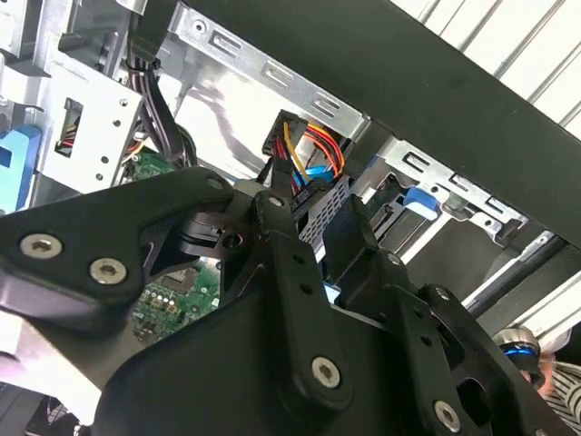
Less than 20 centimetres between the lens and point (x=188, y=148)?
No.
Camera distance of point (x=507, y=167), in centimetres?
15.0 centimetres.
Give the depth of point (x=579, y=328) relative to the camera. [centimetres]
67.2 centimetres.
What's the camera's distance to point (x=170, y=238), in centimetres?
9.8 centimetres.
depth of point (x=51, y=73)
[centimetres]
14.8 centimetres.
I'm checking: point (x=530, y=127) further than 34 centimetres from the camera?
No.
